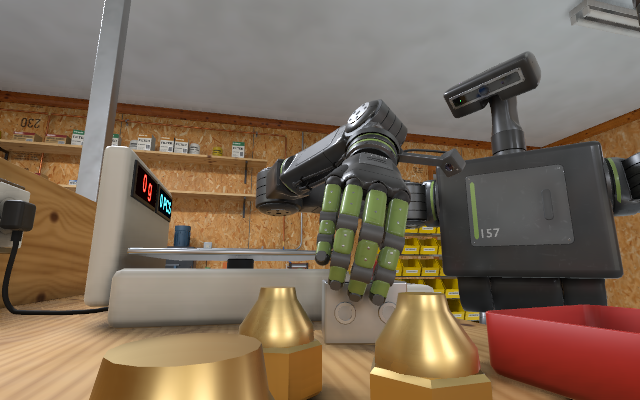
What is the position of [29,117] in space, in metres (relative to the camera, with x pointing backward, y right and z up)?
(-2.963, -2.580, 0.733)

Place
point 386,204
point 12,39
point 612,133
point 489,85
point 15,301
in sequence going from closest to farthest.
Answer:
point 386,204, point 15,301, point 489,85, point 12,39, point 612,133

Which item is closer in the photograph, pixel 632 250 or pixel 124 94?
pixel 124 94

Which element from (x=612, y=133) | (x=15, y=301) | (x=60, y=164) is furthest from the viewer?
(x=612, y=133)

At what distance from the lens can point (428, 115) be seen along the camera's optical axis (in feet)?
11.065

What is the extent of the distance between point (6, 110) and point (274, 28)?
8.416 ft

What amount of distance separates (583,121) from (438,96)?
1.775 meters

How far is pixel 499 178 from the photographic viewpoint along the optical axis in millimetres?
650

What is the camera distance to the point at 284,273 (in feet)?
1.247

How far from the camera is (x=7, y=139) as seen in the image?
9.478 feet

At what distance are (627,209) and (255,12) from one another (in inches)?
81.40

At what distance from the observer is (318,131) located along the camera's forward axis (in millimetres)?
3581

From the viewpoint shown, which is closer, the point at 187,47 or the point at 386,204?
the point at 386,204

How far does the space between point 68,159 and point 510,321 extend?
366.7cm

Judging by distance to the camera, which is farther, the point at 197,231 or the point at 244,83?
the point at 197,231

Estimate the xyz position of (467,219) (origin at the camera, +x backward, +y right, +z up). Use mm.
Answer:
(-669, 296, -39)

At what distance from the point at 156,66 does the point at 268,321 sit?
291.2 centimetres

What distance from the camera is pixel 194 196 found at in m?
3.028

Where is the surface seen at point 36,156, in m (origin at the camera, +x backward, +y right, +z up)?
(-2.916, -2.478, 0.380)

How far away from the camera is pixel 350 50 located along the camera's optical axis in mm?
2371

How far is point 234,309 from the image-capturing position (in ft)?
1.176

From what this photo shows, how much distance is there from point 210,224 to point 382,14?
88.89 inches

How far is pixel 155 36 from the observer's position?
7.324ft
